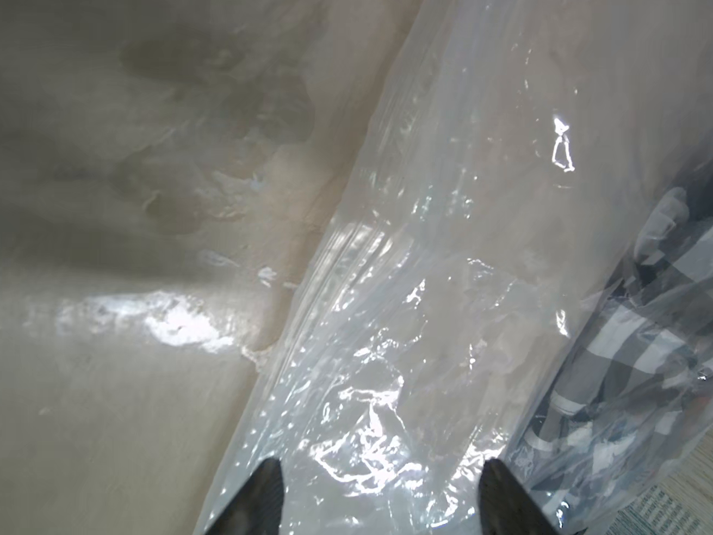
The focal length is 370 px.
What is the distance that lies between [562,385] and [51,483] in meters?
0.280

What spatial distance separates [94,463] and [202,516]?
5.4 centimetres

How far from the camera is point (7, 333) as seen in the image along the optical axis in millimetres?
106

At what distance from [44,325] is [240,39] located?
0.091 meters

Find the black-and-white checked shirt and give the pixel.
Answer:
[671, 315]

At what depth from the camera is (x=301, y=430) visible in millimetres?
168

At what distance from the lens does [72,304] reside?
110 mm

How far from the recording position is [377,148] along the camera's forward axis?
12.9 centimetres

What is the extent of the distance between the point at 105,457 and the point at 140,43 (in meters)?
0.122

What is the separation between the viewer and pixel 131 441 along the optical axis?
13.5 centimetres

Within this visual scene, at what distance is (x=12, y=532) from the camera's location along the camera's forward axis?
129 millimetres

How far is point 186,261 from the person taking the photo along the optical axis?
0.118 m

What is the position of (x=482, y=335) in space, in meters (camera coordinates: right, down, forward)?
(0.070, 0.035, 0.196)

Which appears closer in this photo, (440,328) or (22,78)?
(22,78)

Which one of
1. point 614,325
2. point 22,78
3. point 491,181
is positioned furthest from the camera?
point 614,325

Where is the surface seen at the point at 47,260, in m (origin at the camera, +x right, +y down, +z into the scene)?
(-0.079, -0.002, 0.103)

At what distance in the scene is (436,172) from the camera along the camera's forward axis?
0.465 ft
